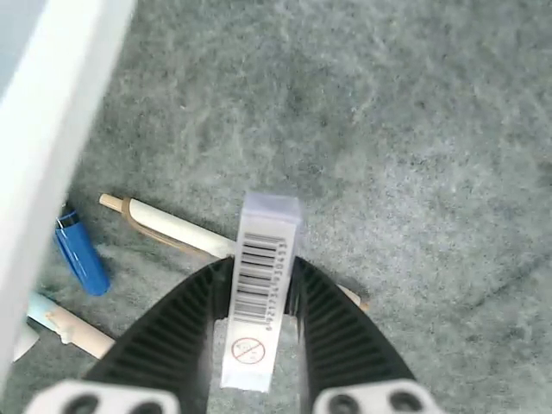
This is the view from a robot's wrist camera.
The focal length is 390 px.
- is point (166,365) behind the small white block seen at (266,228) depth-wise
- Nope
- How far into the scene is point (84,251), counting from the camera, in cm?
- 19.3cm
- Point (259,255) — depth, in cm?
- 11.6cm
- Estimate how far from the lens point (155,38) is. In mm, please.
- 163mm
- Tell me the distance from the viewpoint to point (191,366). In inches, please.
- 3.4in
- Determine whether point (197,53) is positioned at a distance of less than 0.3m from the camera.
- Yep
